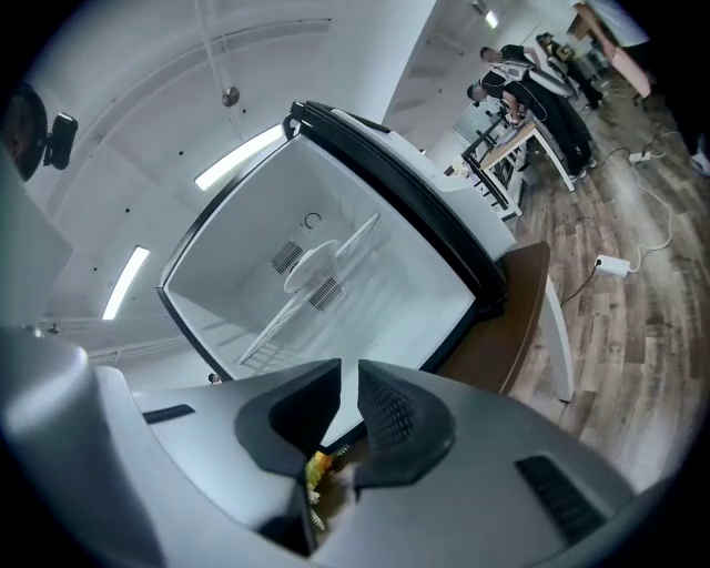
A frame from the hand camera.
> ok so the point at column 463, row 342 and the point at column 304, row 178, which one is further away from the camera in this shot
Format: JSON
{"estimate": "point at column 304, row 178"}
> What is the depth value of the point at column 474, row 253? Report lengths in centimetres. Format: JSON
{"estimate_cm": 21.4}
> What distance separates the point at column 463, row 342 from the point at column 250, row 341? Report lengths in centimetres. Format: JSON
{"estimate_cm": 42.4}
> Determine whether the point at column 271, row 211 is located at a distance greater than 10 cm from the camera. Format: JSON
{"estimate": true}
